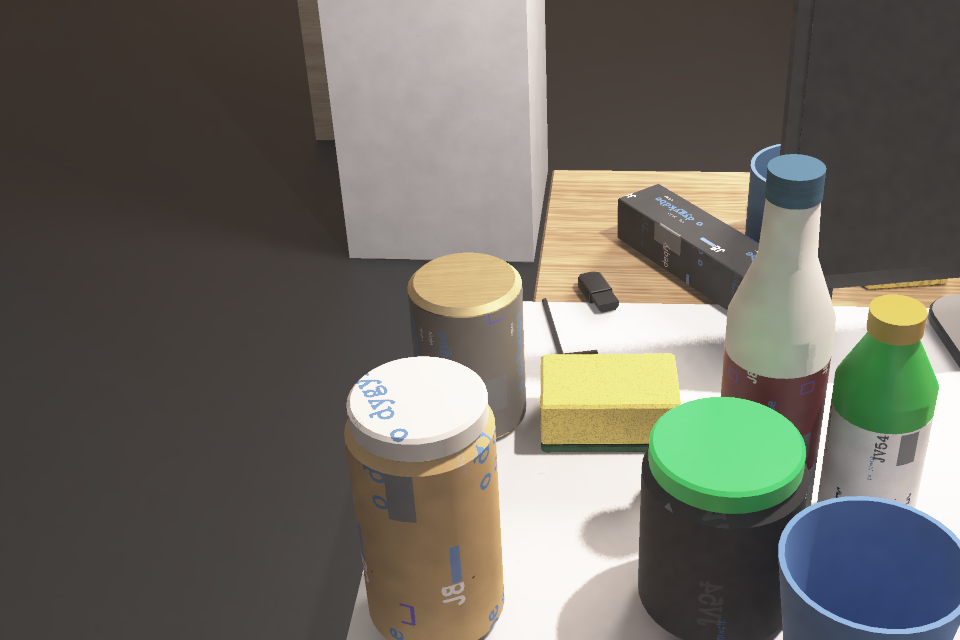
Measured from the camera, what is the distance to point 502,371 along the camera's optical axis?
81.2cm

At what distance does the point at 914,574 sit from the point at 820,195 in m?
0.20

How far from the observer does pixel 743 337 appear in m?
0.70

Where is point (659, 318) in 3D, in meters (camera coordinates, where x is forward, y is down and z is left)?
(0.953, -0.001, -0.136)

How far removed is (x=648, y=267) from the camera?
1016 millimetres

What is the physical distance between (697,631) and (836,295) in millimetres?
381

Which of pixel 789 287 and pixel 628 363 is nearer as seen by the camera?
pixel 789 287

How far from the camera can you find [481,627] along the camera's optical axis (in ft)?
2.27

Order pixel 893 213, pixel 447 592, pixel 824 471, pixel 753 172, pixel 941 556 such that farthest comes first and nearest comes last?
pixel 753 172, pixel 893 213, pixel 824 471, pixel 447 592, pixel 941 556

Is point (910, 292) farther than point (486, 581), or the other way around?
point (910, 292)

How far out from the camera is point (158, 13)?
3.45 m

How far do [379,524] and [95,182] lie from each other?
7.105 ft

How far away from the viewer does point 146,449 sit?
1899 mm

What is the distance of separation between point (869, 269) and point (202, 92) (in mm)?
2416

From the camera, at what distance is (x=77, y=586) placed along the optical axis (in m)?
1.67

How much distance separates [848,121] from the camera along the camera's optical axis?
2.478 ft

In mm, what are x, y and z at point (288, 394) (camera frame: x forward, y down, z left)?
(1995, 119, 305)
